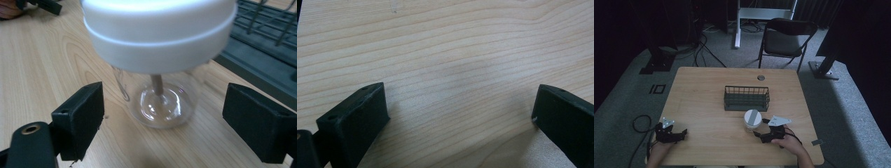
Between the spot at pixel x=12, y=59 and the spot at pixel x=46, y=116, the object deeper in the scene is the spot at pixel x=12, y=59.
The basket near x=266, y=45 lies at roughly 172 millimeters from the camera.
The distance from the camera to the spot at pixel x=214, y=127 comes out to 141 millimeters.
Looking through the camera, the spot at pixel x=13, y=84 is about 204 millimeters away.
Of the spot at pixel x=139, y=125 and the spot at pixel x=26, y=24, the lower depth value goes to the spot at pixel x=139, y=125.
